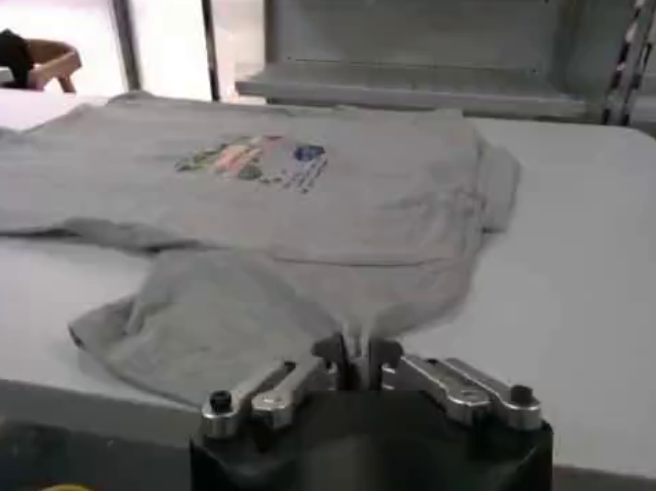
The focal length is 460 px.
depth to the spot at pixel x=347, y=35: 1498 mm
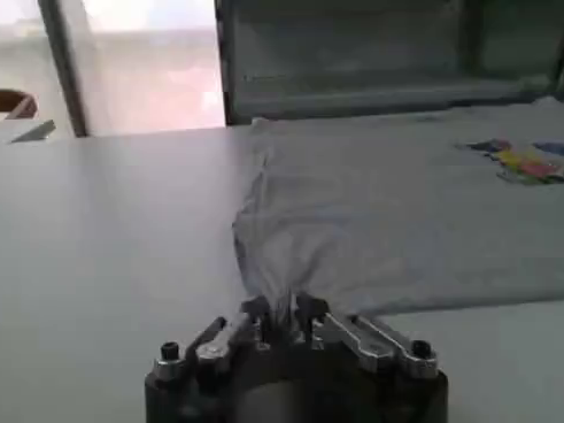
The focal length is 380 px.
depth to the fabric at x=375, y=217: 329 mm
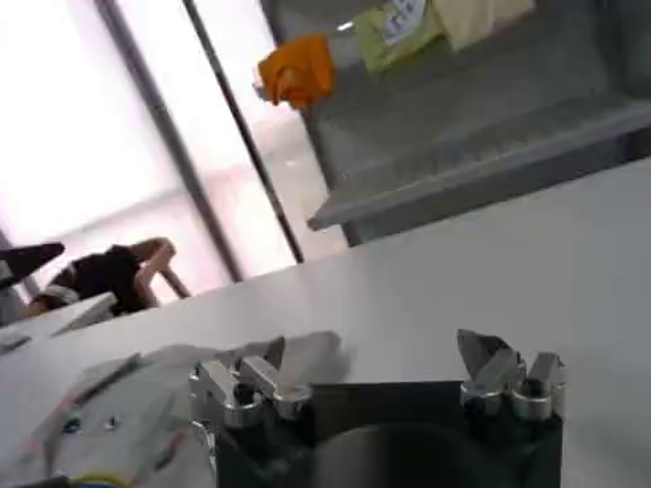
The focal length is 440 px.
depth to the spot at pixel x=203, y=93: 1832 mm
